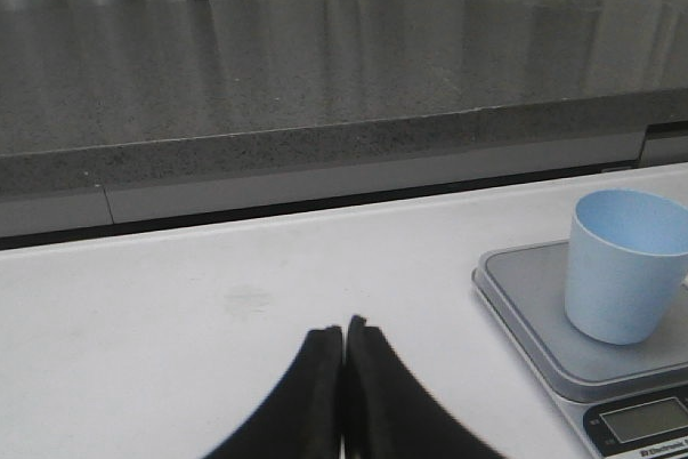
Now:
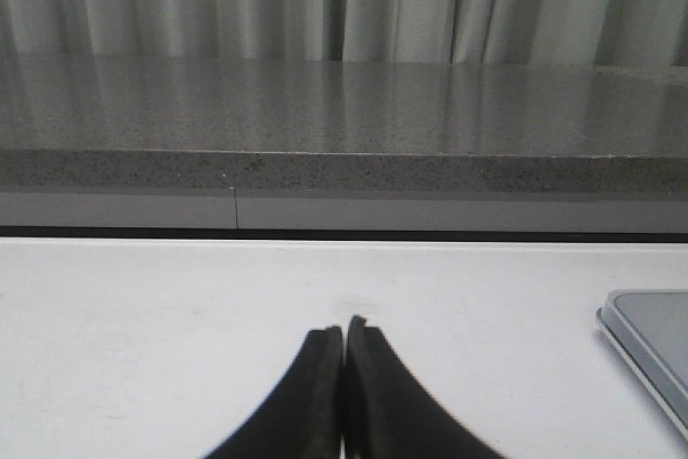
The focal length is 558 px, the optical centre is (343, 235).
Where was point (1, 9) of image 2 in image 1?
out of view
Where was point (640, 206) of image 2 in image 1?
[509, 150]
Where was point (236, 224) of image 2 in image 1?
[111, 219]
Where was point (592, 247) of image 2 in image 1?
[469, 195]
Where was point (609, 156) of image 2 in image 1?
[476, 110]
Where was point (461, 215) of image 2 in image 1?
[344, 180]
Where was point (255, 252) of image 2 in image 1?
[136, 249]
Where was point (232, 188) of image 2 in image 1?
[98, 186]
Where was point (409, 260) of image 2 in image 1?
[297, 236]
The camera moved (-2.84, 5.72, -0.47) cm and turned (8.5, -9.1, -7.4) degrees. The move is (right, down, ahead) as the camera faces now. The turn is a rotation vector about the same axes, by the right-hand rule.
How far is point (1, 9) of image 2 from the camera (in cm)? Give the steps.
Same point in image 1: out of view, so can't triangulate
Estimated depth ≈ 110.0 cm
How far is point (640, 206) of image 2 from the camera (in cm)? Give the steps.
Same point in image 1: (509, 150)
Lens distortion: small
With the camera's turn undone = (509, 150) rotated by (-8.5, 9.1, 7.4) degrees = (614, 260)
Parallax in y = 260 - 206 = 54 px
Pixels from centre = 260 - 235 = 25 px
Depth = (focal length · move down - pixels from centre · move ahead) / parallax = (558 · 5.72 - 25 · (-0.47)) / 54 = (3191.76 - (-11.75)) / 54 = 3203.51 / 54 = 59.3 cm
